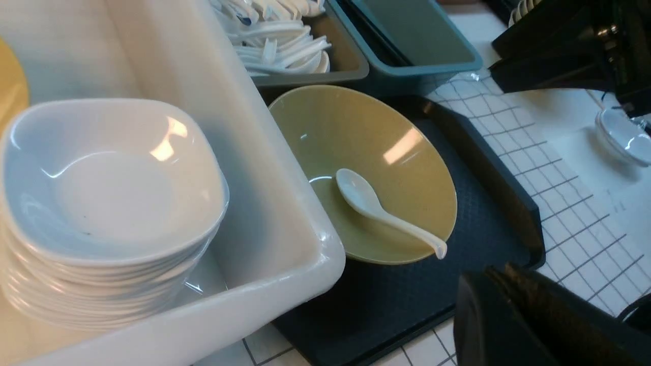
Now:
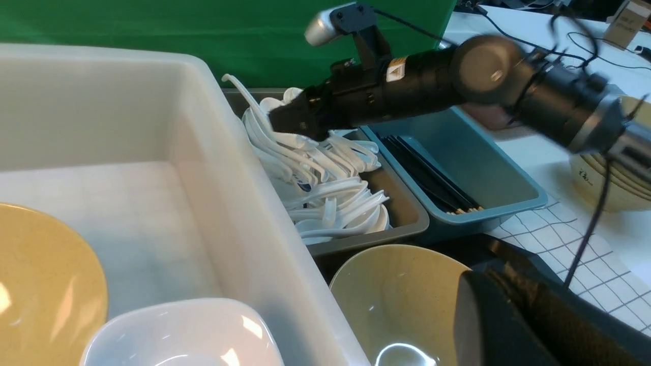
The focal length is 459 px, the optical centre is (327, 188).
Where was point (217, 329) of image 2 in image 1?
[149, 129]
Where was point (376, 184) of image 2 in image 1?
[319, 31]
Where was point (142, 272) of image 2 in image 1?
[66, 95]
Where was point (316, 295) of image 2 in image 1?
[252, 108]
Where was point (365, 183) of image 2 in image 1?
[308, 28]
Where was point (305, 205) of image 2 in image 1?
[243, 43]
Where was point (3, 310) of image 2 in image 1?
out of view
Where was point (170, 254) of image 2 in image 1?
[97, 81]
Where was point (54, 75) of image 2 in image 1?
out of view
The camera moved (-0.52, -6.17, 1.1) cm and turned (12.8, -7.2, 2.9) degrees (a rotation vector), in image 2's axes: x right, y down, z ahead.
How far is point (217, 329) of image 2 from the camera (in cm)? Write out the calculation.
In image 1: (149, 129)
Lens distortion: small
With the camera's turn undone = (149, 129) rotated by (-12.8, 7.2, -2.9) degrees = (213, 240)
Shift in y = 240 - 329 = -89 px
Pixels from centre = 240 - 188 = 52 px
Depth = (focal length * move down - pixels from centre * move ahead) / shift = (459 * (-6.17) - 52 * 1.1) / (-89) = (-2832.03 - 57.2) / (-89) = -2889.23 / (-89) = 32.5 cm
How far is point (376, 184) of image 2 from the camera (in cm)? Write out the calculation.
In image 1: (319, 31)
Lens distortion: small
With the camera's turn undone = (319, 31) rotated by (-12.8, 7.2, -2.9) degrees = (371, 138)
Shift in y = 138 - 184 = -46 px
Pixels from centre = 138 - 188 = -50 px
Depth = (focal length * move down - pixels from centre * move ahead) / shift = (459 * (-6.17) - (-50) * 1.1) / (-46) = (-2832.03 - (-55)) / (-46) = -2777.03 / (-46) = 60.4 cm
